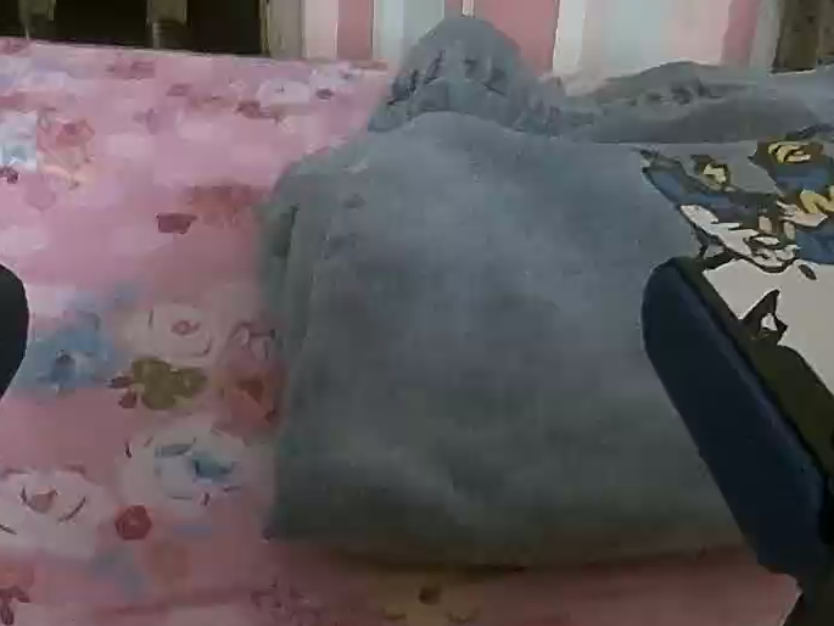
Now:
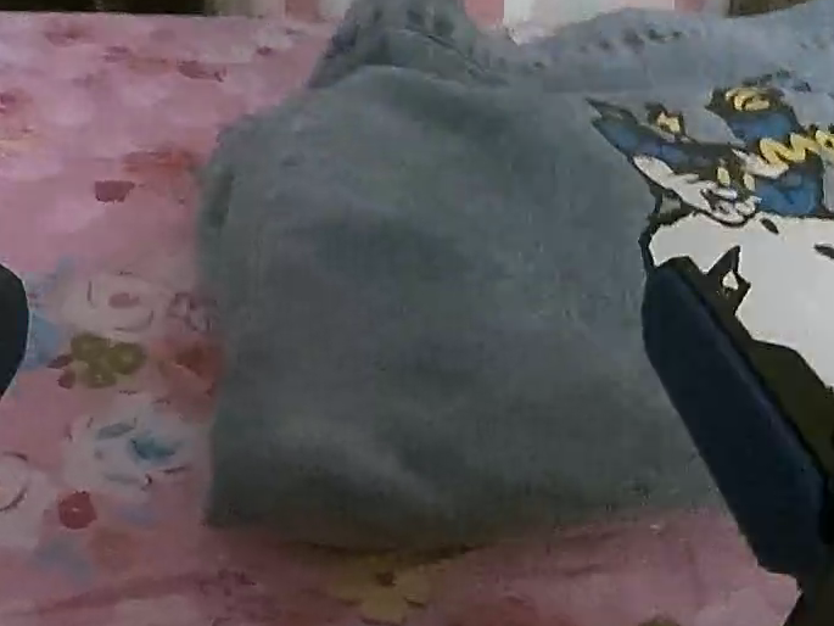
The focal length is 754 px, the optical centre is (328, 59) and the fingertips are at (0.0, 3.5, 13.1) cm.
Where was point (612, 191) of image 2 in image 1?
[659, 236]
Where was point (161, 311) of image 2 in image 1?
[222, 338]
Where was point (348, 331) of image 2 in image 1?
[401, 360]
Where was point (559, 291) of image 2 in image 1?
[604, 327]
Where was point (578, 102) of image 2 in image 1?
[629, 152]
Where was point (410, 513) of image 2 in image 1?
[456, 532]
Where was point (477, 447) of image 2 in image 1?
[521, 470]
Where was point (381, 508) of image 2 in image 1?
[428, 526]
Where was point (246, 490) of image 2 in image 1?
[300, 507]
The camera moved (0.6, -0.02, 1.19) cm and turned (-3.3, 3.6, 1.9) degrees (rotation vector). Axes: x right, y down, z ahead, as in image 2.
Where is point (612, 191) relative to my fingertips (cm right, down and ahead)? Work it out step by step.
In image 1: (659, 236)
Lens distortion: too large to triangulate
Estimated depth: about 20.1 cm
Right of the camera: about 8.1 cm
Down from the camera: about 3.8 cm
From the fingertips = (right, down, depth) - fingertips = (8.1, 3.8, 20.1) - (0.0, 3.5, 13.1) = (8.1, 0.3, 7.0) cm
Between the fingers? no
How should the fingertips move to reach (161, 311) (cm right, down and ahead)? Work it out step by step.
In image 1: (222, 338)
Lens distortion: too large to triangulate
Estimated depth: about 23.9 cm
Right of the camera: about -5.6 cm
Down from the camera: about 8.5 cm
From the fingertips = (right, down, depth) - fingertips = (-5.6, 8.5, 23.9) - (0.0, 3.5, 13.1) = (-5.6, 5.0, 10.8) cm
Between the fingers? no
